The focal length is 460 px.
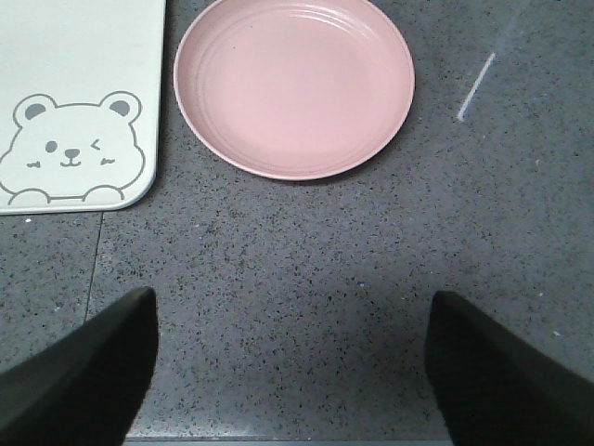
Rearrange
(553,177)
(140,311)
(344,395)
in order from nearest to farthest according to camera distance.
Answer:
(140,311) < (344,395) < (553,177)

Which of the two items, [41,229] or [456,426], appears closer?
[456,426]

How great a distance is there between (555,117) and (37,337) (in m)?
0.45

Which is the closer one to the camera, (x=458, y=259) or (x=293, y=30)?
(x=458, y=259)

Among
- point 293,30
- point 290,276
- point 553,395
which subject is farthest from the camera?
point 293,30

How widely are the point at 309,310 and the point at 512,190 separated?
0.19m

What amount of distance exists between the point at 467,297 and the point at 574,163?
15.6 centimetres

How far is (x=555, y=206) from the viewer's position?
37.5cm

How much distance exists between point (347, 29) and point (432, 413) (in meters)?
0.32

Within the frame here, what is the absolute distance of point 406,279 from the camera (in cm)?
34.9

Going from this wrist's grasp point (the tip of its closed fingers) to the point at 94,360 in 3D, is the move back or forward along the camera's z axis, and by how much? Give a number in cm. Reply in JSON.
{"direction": "back", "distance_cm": 3.7}

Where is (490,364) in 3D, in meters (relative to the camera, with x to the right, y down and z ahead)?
(0.037, 0.030, 0.088)

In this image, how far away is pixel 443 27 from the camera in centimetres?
44.0

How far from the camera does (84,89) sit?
15.68 inches

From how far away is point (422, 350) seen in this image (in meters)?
0.33

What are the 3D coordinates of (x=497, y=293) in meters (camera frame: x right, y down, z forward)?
(0.149, 0.063, 0.347)

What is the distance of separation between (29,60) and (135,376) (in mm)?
402

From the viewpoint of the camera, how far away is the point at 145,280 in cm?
34.5

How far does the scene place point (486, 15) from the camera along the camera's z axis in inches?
17.65

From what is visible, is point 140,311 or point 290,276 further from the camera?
point 290,276

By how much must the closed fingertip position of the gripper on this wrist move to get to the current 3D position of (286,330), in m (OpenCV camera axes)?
(-0.008, 0.058, 0.213)

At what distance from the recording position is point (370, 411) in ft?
1.04

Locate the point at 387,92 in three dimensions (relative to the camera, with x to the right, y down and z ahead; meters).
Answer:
(0.076, -0.099, 0.392)

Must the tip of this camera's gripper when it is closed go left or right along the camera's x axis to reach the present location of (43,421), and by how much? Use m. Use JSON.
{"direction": "left", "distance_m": 0.036}

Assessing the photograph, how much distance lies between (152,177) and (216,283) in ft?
0.32

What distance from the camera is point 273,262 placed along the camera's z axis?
0.35 meters

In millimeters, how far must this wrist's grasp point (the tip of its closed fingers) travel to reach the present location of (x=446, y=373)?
38
